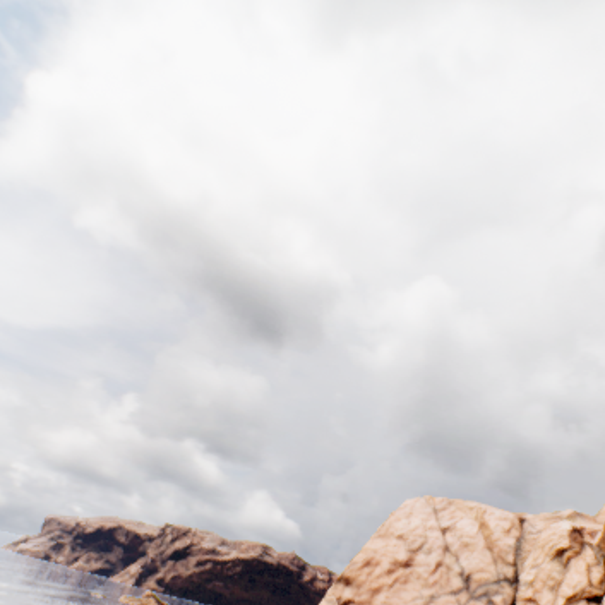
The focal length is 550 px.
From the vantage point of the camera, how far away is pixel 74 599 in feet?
232

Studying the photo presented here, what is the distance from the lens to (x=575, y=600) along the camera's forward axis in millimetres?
55485

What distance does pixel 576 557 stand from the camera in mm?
60044

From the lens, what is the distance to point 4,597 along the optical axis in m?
57.5

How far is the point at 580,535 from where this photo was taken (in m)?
63.7

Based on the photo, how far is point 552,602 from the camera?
57909 mm
